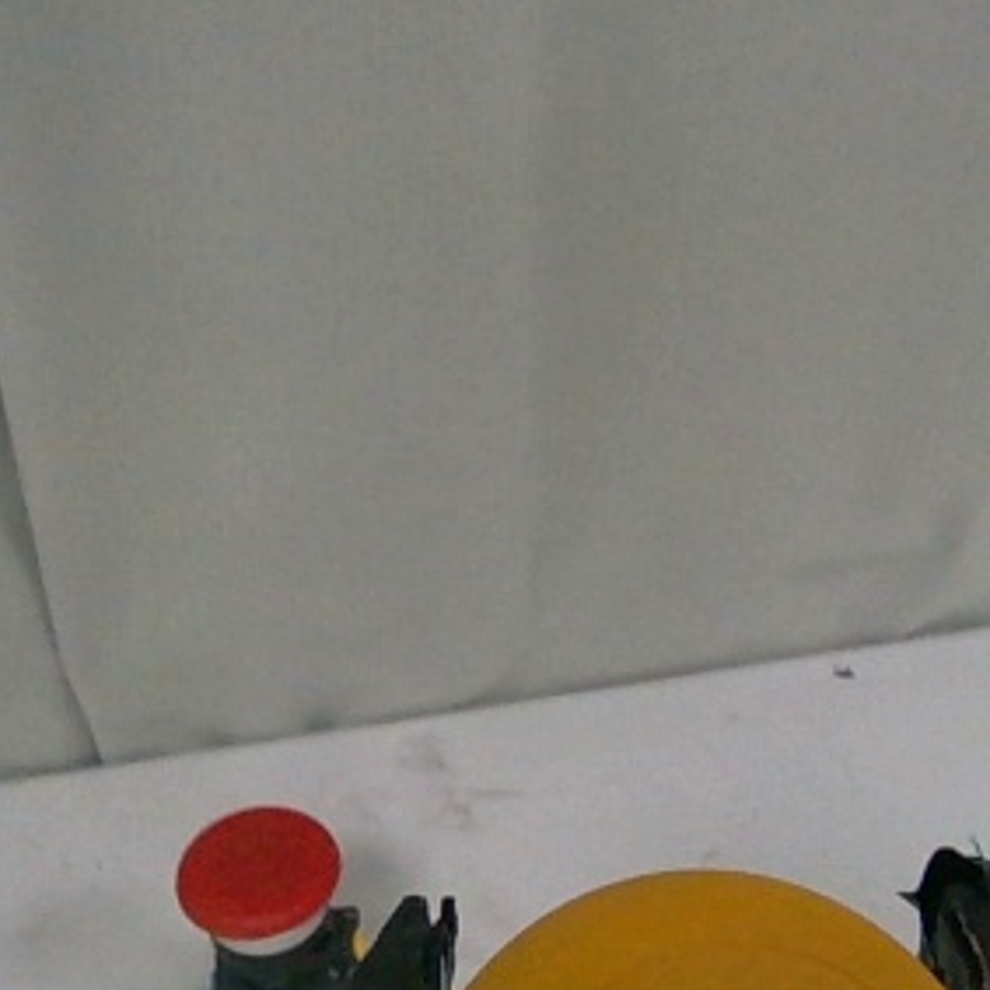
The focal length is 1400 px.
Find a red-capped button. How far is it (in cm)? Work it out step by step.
Position in the image: (260, 872)
Edge pixels: (180, 876), (337, 876)
Apparent size = 337 − 180 = 157 px
True size ≈ 3.7 cm
Distance = focal length × true size / apparent size = 1400 × 3.7 / 157 = 33.0 cm
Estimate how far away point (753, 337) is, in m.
0.371
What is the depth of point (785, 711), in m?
0.471
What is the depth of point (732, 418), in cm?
39.1
